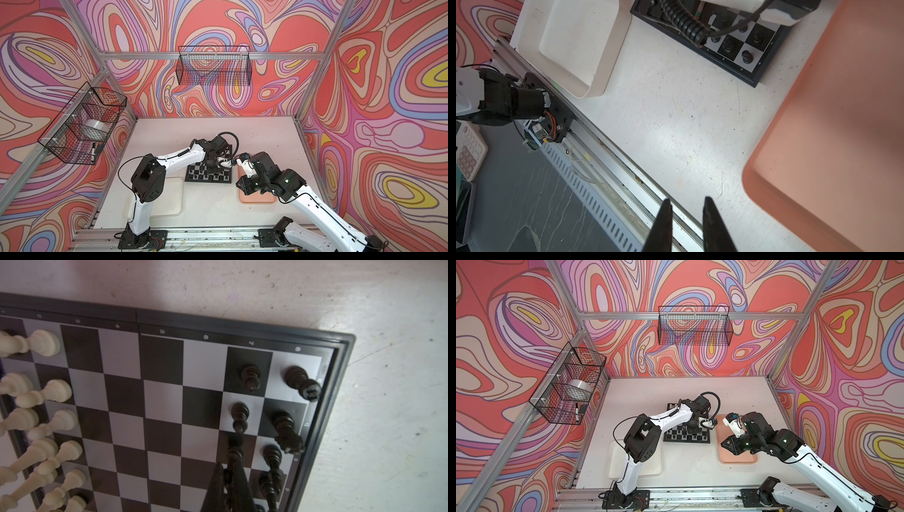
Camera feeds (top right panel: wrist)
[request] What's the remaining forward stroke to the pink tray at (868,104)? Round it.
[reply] 5in.
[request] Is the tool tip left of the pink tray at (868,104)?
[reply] Yes.
